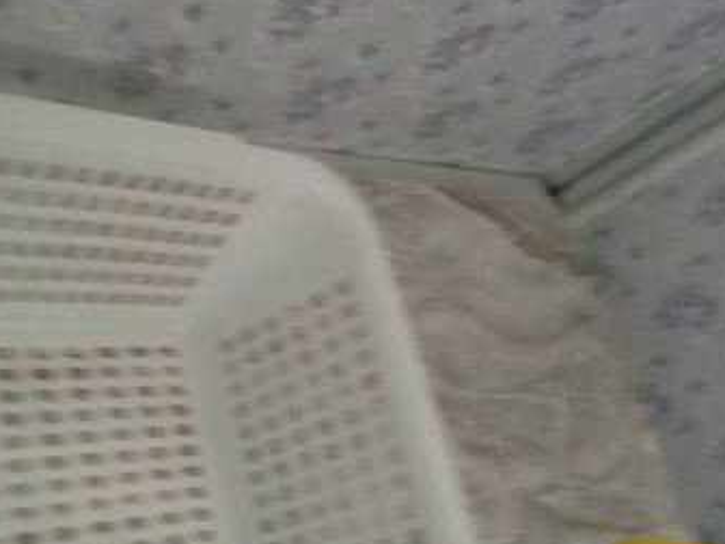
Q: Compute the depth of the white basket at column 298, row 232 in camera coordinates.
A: roughly 36.3 centimetres
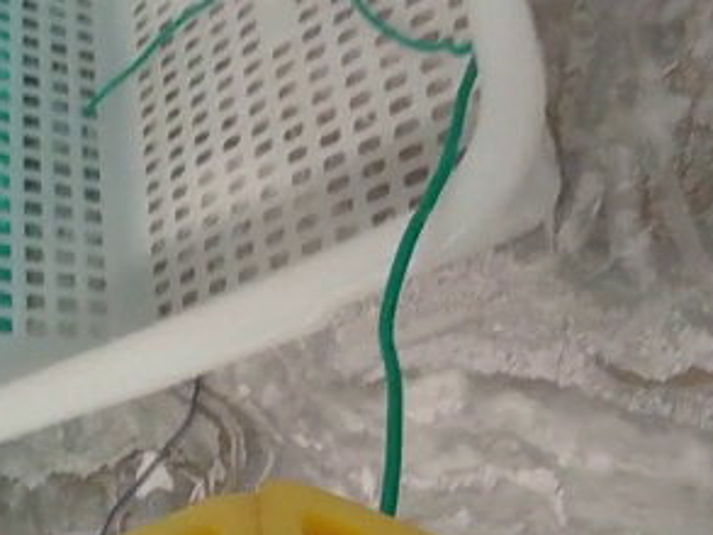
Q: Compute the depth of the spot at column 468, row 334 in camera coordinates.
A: roughly 31.4 centimetres
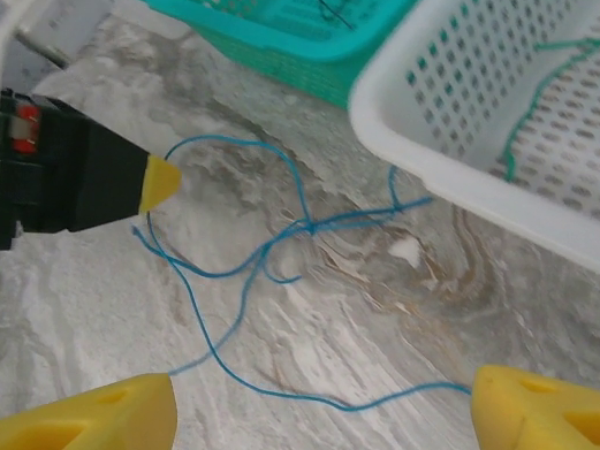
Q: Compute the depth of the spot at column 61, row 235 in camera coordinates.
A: roughly 41.4 centimetres
